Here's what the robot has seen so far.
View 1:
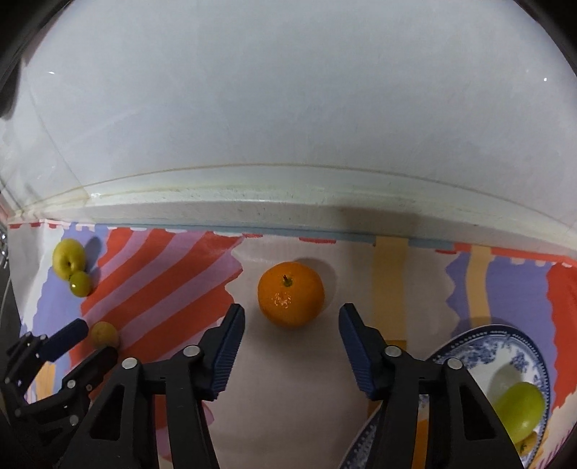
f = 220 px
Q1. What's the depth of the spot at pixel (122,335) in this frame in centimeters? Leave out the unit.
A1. 13.7

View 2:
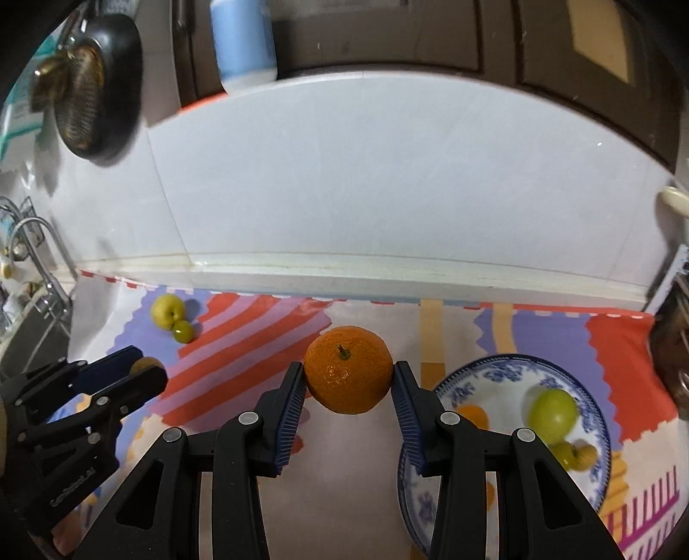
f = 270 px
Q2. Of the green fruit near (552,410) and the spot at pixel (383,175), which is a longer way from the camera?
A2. spot at pixel (383,175)

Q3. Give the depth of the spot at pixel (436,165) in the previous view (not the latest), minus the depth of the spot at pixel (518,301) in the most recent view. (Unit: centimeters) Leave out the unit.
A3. -15.5

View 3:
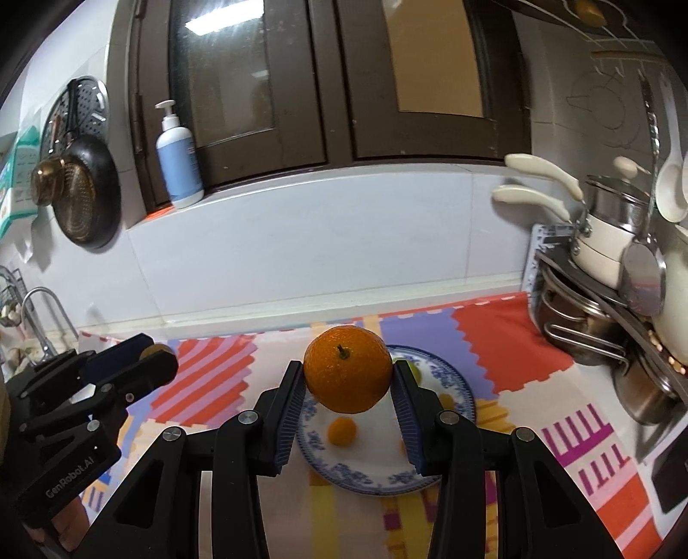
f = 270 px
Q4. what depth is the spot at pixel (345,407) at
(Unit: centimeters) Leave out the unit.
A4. 10.4

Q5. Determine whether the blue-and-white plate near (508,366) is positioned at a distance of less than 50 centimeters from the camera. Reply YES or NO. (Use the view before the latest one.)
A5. YES

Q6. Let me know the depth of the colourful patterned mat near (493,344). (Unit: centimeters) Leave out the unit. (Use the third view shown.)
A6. 37.0

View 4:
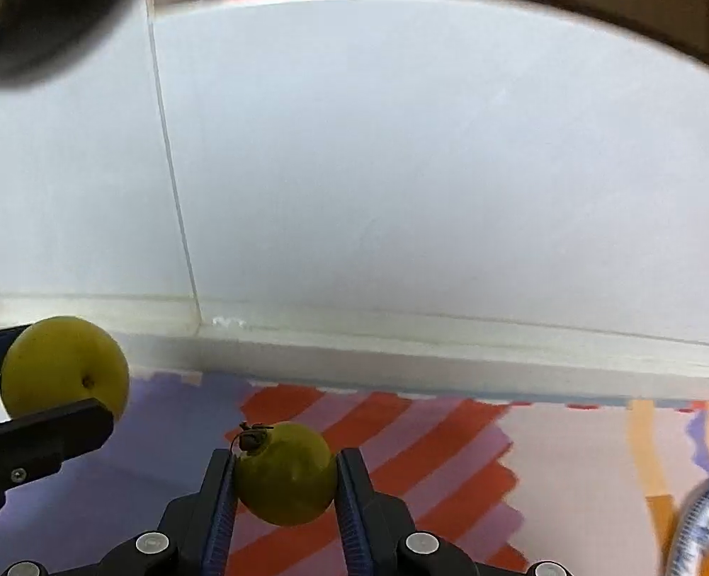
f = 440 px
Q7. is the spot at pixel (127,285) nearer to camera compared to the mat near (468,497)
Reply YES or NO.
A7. NO

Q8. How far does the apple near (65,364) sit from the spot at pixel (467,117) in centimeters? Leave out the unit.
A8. 20.6

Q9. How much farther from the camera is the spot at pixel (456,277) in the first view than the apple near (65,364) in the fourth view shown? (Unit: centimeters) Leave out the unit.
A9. 2.7

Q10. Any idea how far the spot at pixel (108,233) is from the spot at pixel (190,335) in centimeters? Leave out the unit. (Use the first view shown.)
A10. 16.9

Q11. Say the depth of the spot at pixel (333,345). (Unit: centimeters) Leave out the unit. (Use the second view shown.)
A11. 10.5

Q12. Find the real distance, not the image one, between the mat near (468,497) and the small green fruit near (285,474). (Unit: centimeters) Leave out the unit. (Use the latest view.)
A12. 16.9

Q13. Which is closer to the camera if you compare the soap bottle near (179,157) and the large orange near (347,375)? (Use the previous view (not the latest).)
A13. large orange

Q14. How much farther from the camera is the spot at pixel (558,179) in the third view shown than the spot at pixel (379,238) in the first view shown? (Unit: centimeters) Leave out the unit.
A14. 10.3

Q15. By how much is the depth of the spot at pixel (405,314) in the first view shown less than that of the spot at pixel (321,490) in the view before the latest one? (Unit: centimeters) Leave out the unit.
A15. 8.5

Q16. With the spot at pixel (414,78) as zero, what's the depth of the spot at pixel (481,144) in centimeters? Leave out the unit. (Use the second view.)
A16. 2.7

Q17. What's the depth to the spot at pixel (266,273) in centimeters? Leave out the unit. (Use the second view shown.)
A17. 30.3

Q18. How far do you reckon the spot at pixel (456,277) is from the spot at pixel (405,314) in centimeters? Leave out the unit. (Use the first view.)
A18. 5.8

